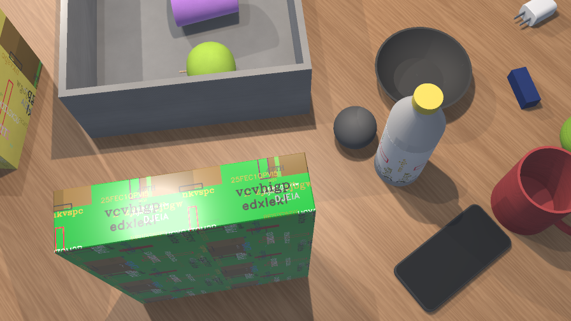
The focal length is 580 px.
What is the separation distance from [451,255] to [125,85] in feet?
1.464

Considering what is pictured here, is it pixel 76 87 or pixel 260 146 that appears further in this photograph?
pixel 260 146

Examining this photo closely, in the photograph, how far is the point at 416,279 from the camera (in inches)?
27.99

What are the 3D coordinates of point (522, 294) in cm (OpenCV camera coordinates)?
(28.9, 16.3, 71.1)

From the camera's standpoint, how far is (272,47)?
841 mm

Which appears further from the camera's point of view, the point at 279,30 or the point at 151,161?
the point at 279,30

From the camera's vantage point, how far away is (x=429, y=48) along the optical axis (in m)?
0.825

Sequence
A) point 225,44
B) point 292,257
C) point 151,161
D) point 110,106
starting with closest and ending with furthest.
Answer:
point 292,257
point 110,106
point 151,161
point 225,44

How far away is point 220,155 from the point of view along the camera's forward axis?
78.4cm

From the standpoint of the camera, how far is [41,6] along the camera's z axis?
87.7 centimetres

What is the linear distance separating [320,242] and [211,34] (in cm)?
34.5

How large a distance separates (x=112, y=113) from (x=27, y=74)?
155mm

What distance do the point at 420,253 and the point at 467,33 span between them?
1.112ft

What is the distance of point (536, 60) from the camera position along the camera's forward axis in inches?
32.68

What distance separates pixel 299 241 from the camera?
54.5 centimetres

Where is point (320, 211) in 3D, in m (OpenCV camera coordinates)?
(0.045, 0.065, 0.753)

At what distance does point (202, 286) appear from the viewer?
26.49 inches
